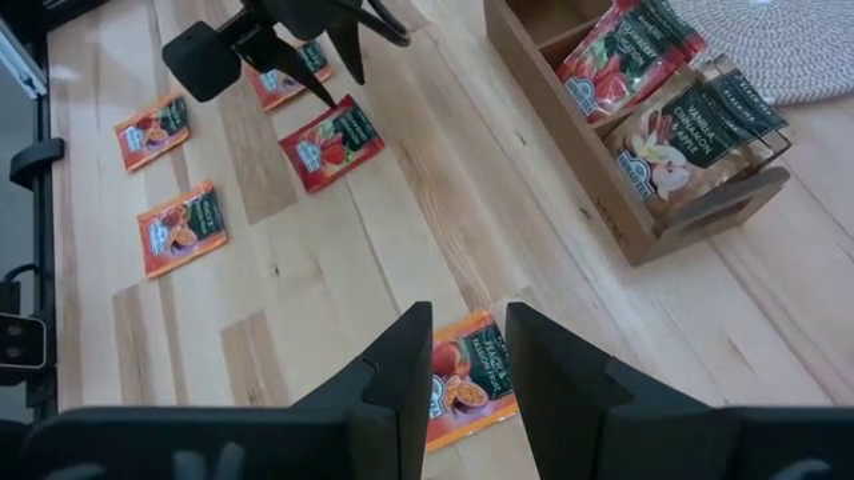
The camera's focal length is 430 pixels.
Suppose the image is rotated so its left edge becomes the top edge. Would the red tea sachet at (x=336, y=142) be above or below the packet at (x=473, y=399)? above
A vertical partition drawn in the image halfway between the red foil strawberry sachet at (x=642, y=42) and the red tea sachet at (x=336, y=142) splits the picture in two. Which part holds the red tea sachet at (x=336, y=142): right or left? left
